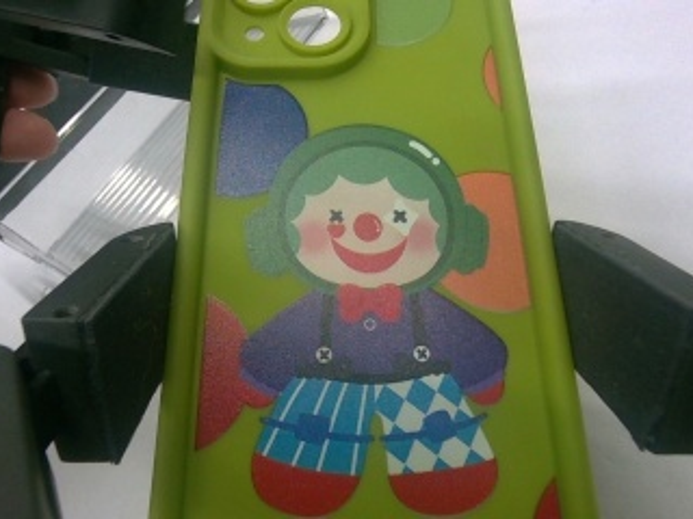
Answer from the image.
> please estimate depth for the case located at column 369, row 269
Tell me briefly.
I'd say 8.9 centimetres.
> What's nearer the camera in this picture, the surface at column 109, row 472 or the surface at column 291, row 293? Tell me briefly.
Looks like the surface at column 291, row 293.
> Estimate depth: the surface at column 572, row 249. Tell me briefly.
Estimated at 8.6 centimetres.
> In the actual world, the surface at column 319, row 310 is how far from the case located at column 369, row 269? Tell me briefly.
Around 1.2 centimetres, point to point.
